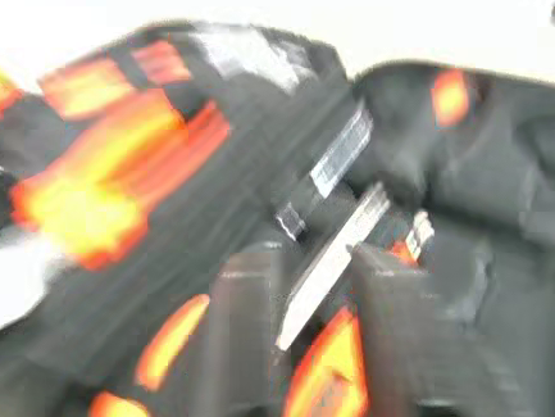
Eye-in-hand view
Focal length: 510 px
[INFO] the point at [213, 5] camera distance (cm): 39
[INFO] farther from camera (the point at [155, 299] vs the point at [207, 155]): point at [207, 155]
[INFO] which nearer the point at [553, 250] vs the point at [21, 382]: point at [21, 382]
